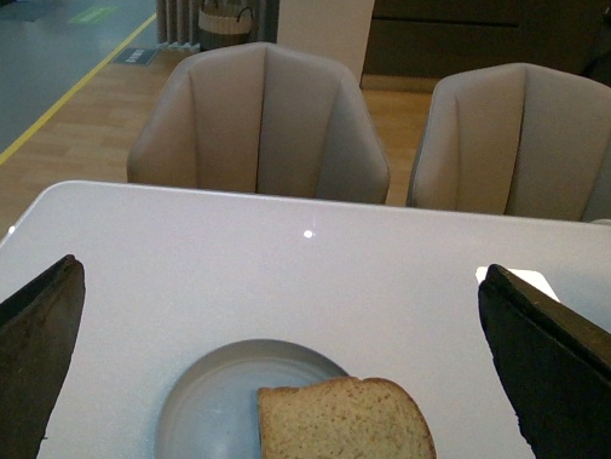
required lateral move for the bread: Right
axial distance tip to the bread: 17.4 centimeters
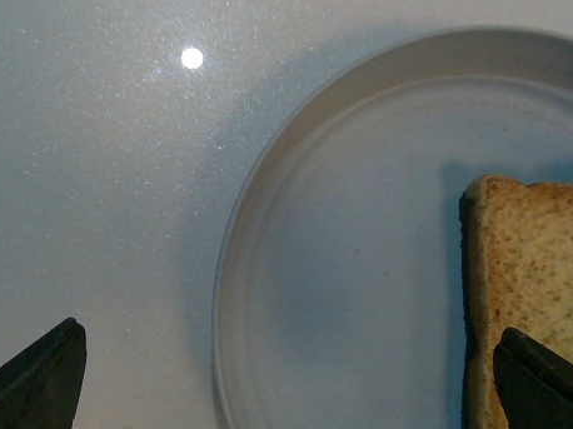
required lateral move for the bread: Right
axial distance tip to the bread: 5.9 centimeters
